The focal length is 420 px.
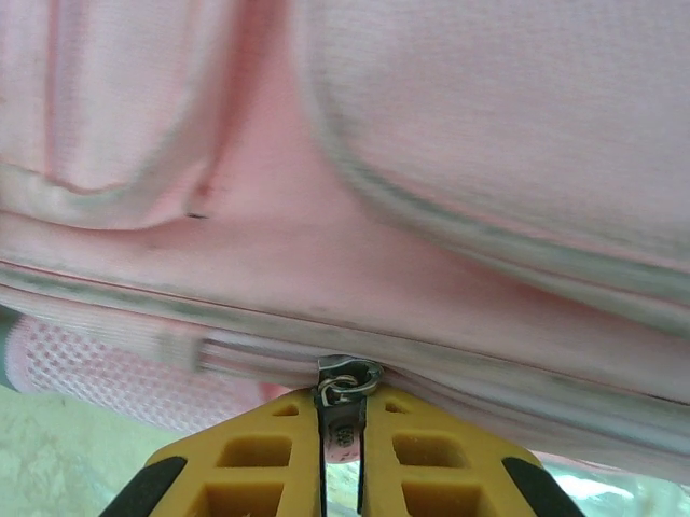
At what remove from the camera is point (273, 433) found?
0.234 feet

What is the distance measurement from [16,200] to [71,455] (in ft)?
0.552

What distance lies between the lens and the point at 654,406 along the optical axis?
0.081 metres

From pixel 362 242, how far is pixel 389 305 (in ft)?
0.045

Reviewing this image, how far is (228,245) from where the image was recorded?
9.2 cm

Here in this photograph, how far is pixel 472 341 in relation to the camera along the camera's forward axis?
85 mm

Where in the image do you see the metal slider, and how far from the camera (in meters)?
[347,378], 0.088 meters

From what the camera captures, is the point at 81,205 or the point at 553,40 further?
the point at 81,205

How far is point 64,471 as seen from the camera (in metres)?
0.210

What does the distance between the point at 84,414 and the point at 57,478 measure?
4.1 centimetres

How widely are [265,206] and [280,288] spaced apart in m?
0.017

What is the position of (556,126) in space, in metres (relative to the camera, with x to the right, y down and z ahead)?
(0.036, -0.022, 0.071)

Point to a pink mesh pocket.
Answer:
(92, 373)

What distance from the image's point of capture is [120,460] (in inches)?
7.79

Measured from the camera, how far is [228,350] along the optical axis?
0.093 metres

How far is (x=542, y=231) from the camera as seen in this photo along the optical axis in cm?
7.2

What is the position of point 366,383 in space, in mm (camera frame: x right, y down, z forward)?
(4, 26, 86)

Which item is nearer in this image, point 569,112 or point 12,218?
point 569,112

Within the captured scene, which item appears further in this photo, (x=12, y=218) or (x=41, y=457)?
(x=41, y=457)
